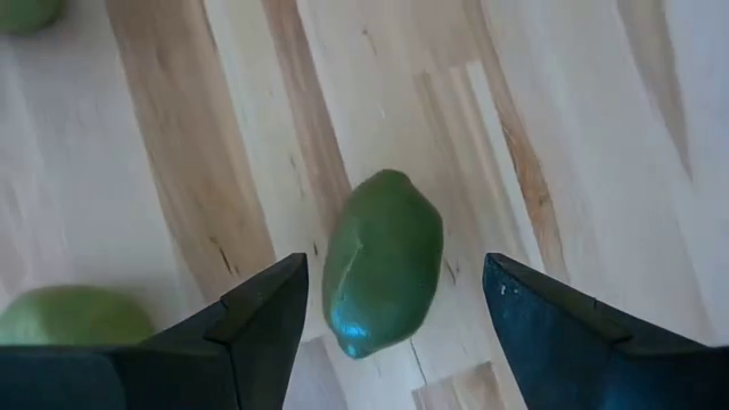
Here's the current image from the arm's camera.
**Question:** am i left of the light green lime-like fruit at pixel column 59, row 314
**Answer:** no

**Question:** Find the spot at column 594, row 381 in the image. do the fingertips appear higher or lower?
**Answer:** higher

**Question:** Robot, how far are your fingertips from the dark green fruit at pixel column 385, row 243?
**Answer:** about 2.8 cm

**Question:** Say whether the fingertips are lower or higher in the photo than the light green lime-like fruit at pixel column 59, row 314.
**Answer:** higher

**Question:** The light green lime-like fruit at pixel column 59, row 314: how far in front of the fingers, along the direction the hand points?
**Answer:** about 1.6 cm

